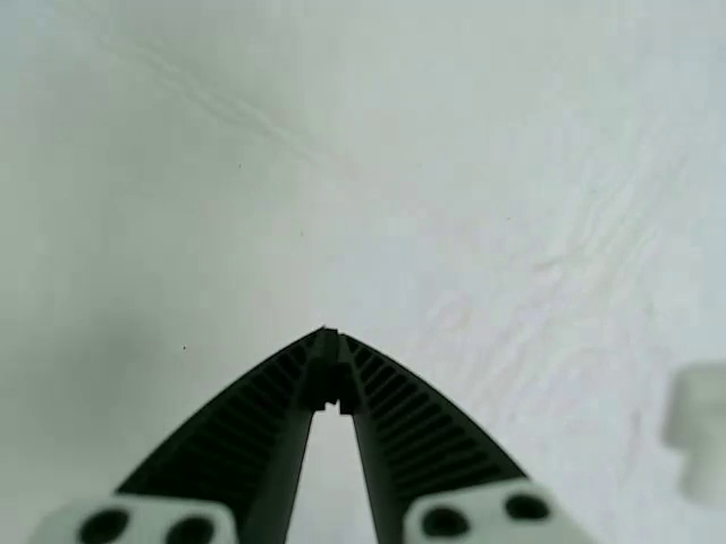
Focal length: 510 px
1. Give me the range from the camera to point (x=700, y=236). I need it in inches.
roughly 8.6 inches
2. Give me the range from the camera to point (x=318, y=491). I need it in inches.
roughly 8.8 inches
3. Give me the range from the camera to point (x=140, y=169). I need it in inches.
roughly 9.2 inches
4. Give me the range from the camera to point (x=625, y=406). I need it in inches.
roughly 8.6 inches
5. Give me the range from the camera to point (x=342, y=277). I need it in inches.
roughly 8.9 inches
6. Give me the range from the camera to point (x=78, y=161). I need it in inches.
roughly 9.3 inches
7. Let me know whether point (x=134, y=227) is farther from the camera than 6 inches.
yes
